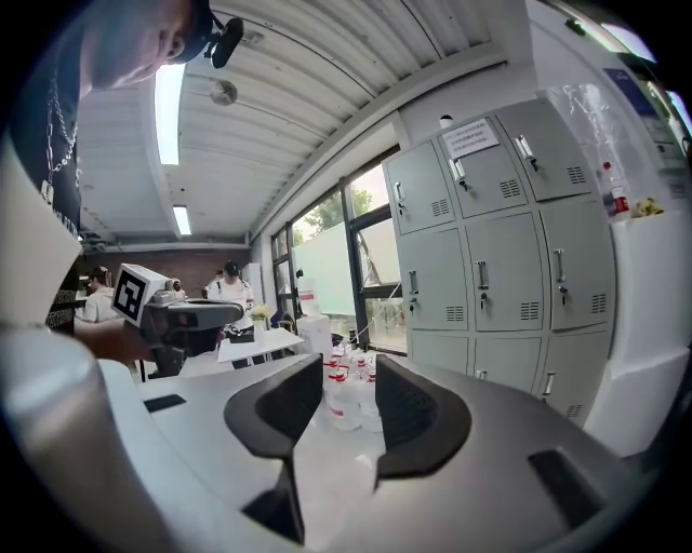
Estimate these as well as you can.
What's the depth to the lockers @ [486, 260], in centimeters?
51.0

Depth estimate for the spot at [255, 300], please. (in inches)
136.3

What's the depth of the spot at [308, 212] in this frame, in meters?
2.714

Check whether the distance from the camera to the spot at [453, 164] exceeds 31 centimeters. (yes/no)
Yes.

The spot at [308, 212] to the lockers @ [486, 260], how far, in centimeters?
272.3

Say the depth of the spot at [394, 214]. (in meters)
0.787

